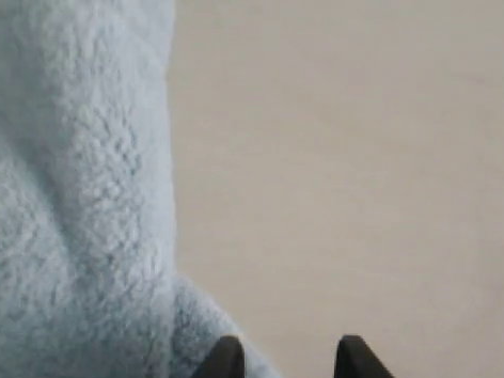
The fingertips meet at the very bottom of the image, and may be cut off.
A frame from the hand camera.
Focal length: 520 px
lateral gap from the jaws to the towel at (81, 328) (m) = 0.05 to the left
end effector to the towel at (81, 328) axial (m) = 0.01
